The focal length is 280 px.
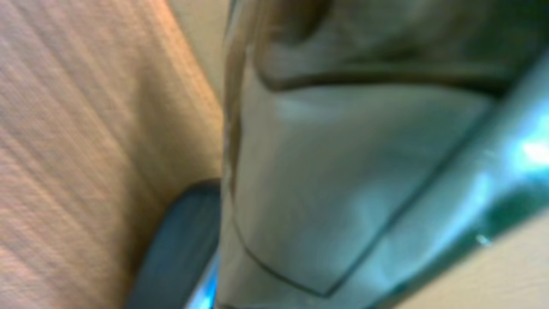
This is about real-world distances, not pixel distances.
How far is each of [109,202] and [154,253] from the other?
41mm

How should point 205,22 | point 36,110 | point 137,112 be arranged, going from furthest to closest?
1. point 205,22
2. point 137,112
3. point 36,110

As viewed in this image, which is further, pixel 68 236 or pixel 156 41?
pixel 156 41

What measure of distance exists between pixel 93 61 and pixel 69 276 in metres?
0.120

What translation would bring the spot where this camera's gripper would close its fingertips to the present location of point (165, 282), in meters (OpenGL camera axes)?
(-0.053, -0.030, -0.044)

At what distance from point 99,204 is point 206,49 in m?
0.137

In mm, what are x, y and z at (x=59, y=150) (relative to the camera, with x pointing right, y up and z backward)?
(-111, 2, -145)

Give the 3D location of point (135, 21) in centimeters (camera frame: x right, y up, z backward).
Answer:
(-9.3, 9.1, -19.0)

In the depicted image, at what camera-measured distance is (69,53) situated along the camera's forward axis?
15.3cm

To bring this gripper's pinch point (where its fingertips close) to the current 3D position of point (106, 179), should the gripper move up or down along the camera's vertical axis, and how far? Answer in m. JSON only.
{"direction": "up", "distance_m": 0.019}

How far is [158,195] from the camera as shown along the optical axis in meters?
0.191

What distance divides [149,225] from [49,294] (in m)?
0.060

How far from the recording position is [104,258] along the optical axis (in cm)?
15.8

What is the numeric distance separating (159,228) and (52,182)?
59mm

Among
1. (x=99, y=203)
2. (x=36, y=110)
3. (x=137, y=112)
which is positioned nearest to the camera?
(x=36, y=110)

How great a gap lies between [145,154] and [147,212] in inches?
1.53

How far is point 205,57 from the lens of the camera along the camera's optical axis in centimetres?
22.7

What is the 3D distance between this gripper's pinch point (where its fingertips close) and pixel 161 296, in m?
0.076

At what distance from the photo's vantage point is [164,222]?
0.539 ft

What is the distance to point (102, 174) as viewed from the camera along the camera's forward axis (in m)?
0.162

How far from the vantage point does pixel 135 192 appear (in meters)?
0.178

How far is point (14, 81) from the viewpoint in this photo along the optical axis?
0.132m

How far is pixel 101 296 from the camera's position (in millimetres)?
155

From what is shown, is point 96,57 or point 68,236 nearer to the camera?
point 68,236

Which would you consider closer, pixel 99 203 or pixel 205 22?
pixel 99 203

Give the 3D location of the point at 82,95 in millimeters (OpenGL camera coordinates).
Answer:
(-108, 33, -157)
